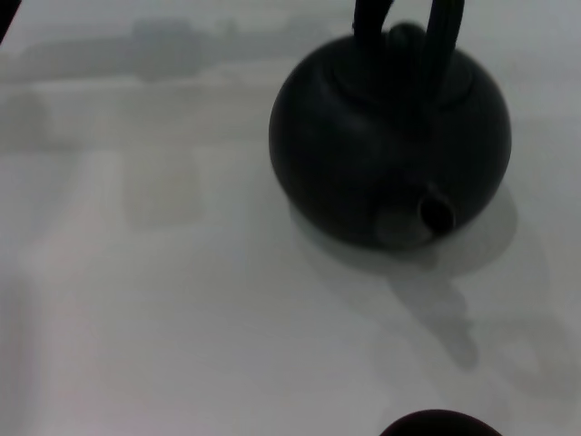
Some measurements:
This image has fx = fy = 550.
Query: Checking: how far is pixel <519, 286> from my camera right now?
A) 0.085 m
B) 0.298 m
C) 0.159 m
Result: B) 0.298 m
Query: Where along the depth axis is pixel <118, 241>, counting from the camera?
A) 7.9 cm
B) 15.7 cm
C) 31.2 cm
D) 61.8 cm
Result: C) 31.2 cm
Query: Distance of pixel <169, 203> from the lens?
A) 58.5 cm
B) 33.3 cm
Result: B) 33.3 cm
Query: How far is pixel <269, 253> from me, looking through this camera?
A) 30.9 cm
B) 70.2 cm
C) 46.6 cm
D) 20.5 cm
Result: A) 30.9 cm
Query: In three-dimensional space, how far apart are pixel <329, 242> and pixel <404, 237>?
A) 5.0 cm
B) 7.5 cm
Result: B) 7.5 cm
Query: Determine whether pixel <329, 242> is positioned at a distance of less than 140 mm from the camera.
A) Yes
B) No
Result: B) No
